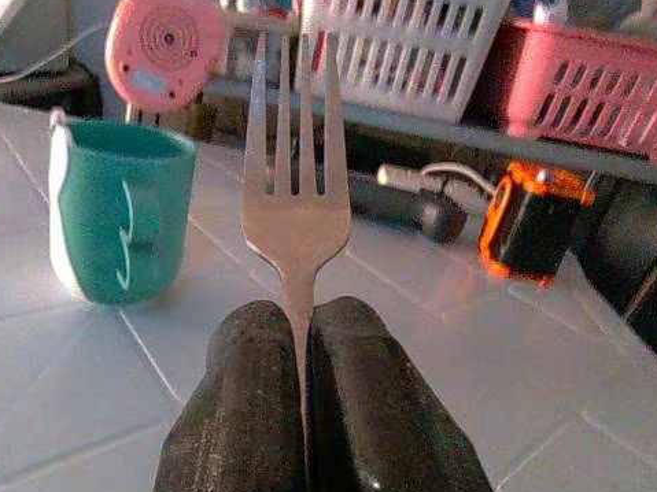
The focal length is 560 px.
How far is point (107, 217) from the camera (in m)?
0.288
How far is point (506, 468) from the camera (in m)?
0.267
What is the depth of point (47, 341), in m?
0.289
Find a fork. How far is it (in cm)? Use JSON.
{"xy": [296, 229], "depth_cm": 11.9}
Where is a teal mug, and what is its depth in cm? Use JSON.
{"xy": [120, 177], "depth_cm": 27.7}
